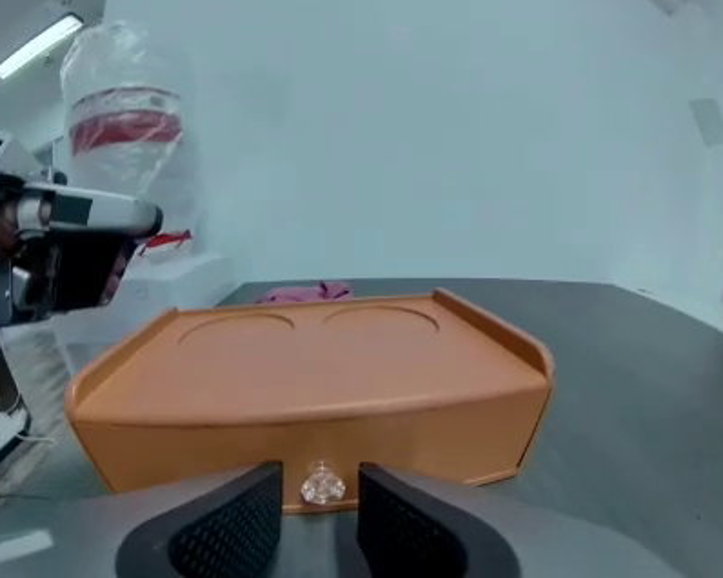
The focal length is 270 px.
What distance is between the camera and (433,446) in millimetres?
116

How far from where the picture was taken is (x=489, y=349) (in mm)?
153

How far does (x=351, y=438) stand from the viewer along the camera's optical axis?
0.348 ft

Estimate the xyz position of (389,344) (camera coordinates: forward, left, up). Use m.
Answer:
(0.160, -0.017, -0.032)

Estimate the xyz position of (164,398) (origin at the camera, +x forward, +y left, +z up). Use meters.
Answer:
(0.097, 0.088, -0.047)

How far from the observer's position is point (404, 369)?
132 mm

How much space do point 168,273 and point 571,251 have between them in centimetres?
102.5

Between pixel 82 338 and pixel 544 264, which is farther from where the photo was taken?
pixel 544 264

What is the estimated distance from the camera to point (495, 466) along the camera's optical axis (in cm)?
13.2

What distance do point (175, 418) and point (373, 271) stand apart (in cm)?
64.7

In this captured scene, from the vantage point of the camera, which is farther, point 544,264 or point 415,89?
point 544,264

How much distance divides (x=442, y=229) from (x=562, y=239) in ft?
1.289

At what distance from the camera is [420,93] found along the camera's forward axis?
0.621m

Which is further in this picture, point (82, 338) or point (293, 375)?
point (82, 338)

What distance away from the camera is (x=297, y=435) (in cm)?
10.1

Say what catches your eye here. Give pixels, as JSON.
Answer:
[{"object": "small clear knob", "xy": [322, 486]}]

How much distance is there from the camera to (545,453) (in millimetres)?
153

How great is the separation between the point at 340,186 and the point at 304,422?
635mm
